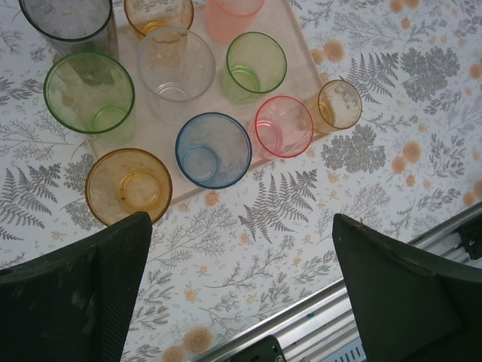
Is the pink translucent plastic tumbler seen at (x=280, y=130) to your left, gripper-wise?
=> No
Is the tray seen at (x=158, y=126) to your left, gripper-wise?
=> Yes
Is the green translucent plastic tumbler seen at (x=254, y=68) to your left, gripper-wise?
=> No
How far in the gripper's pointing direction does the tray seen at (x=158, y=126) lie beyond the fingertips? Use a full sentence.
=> The forward offset of the tray seen at (x=158, y=126) from the gripper's fingertips along the gripper's axis is 26.3 cm.
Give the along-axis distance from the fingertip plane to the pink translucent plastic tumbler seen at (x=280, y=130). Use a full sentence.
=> In the pointing direction, the distance still to close between the jaws and the pink translucent plastic tumbler seen at (x=280, y=130) is 28.1 cm.
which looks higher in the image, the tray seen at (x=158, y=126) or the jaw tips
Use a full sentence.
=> The tray seen at (x=158, y=126) is higher in the image.
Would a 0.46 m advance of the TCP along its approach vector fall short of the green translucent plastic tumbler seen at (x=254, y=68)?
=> No
